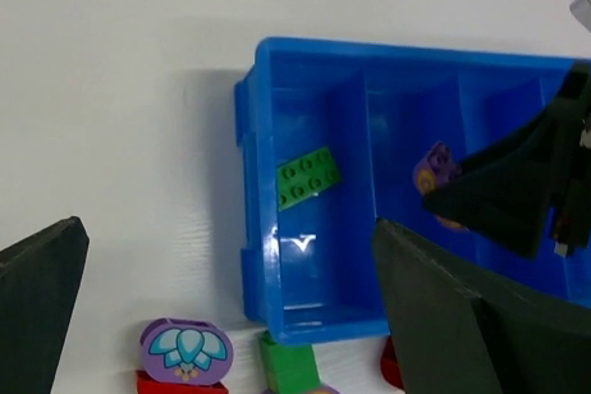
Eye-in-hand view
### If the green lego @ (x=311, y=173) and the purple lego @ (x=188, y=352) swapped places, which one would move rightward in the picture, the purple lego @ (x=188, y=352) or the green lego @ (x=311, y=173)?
the purple lego

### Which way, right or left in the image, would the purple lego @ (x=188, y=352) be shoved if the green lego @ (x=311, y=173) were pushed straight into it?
left

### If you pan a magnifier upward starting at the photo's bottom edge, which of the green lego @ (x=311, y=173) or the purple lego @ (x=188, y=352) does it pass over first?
the purple lego

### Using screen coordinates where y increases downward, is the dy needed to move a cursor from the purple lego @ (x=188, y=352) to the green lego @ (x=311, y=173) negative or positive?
negative

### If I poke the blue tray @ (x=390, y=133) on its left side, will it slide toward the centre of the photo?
no

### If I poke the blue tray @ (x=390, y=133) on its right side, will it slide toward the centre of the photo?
yes

